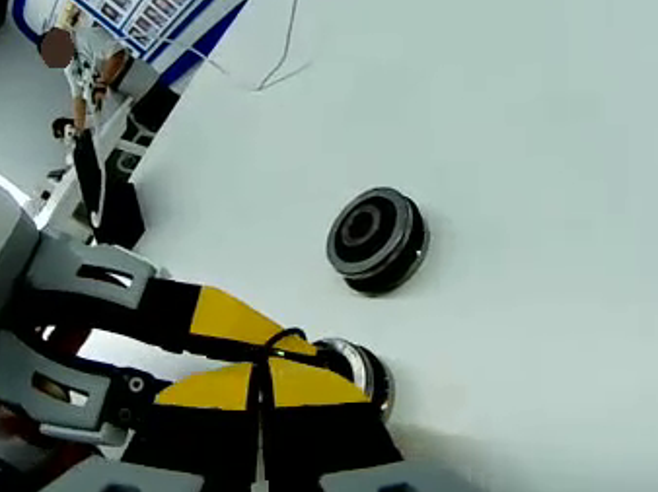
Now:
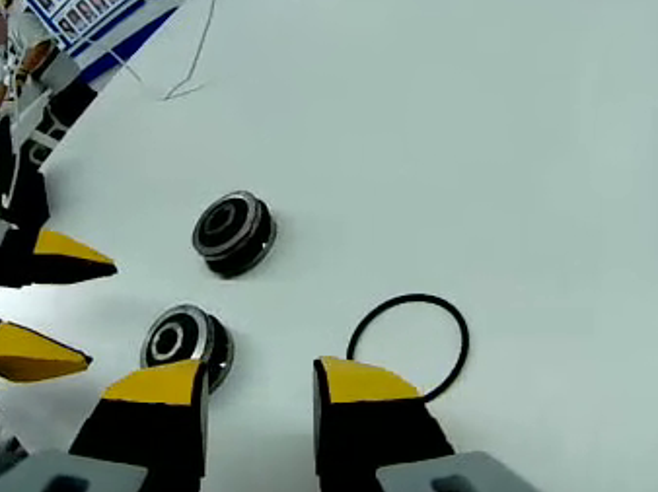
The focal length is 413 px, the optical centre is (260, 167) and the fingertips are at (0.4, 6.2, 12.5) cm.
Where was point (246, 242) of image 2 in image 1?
[398, 253]
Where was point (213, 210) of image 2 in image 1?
[349, 214]
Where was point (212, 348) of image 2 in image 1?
[371, 393]
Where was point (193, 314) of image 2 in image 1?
[343, 349]
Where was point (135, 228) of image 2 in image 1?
[250, 240]
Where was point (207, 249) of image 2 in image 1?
[349, 266]
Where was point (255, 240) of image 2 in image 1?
[409, 249]
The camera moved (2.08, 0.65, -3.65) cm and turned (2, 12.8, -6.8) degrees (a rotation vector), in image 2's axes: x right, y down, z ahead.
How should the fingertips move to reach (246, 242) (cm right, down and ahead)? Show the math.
Match in image 1: (398, 253)
Lens distortion: too large to triangulate
Depth ~ 19.3 cm
Right of the camera = (x - centre x) * depth / focal length = (246 - 260) * 19.3 / 413 = -0.7 cm
Down from the camera = (y - centre y) * depth / focal length = (242 - 167) * 19.3 / 413 = 3.5 cm
From the fingertips = (right, down, depth) - fingertips = (-0.7, 3.5, 19.3) - (0.4, 6.2, 12.5) = (-1.1, -2.7, 6.8) cm
Between the fingers? no
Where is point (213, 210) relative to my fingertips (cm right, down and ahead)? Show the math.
Match in image 1: (349, 214)
Lens distortion: small
Without the rotation = (349, 214) rotated by (-2, -12.8, 6.8) degrees = (249, 232)
Shift in x = 249 - 213 = 36 px
Pixels from centre = 249 - 260 = -11 px
Depth = (focal length * move right - pixels from centre * move ahead) / shift = (413 * 2.08 - (-11) * (-3.65)) / 36 = (859.04 - 40.15) / 36 = 818.89 / 36 = 22.7 cm
Right of the camera = (x - centre x) * depth / focal length = (213 - 260) * 22.7 / 413 = -2.6 cm
Down from the camera = (y - centre y) * depth / focal length = (210 - 167) * 22.7 / 413 = 2.4 cm
From the fingertips = (right, down, depth) - fingertips = (-2.6, 2.4, 22.7) - (0.4, 6.2, 12.5) = (-3.0, -3.8, 10.2) cm
Between the fingers? no
